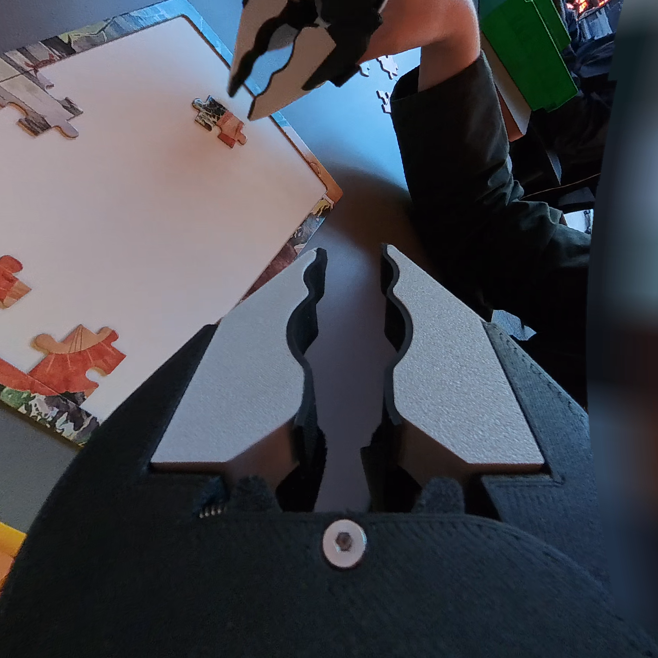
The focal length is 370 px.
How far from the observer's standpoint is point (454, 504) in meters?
0.060

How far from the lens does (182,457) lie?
7.0 cm

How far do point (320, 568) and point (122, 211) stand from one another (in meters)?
0.259

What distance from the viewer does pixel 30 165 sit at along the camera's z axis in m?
0.218

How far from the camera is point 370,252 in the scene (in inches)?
15.63

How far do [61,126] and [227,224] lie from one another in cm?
11.5

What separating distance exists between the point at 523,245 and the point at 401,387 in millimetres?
405

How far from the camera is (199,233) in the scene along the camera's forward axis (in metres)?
0.277

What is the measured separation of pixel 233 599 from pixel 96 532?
0.026m

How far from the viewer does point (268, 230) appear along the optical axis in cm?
31.7

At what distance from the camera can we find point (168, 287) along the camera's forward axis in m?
0.260

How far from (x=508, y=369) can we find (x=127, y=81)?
31.5 cm

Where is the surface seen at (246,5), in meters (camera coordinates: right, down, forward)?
(-0.060, -0.238, 0.250)

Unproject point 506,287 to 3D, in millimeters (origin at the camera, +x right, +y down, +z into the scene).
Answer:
(222, -54, 442)

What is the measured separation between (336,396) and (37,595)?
0.289 meters

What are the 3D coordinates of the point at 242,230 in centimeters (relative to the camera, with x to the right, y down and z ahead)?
(-6.9, -8.2, 30.0)

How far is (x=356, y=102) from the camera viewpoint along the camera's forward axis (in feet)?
1.390

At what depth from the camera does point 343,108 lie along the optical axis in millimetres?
404
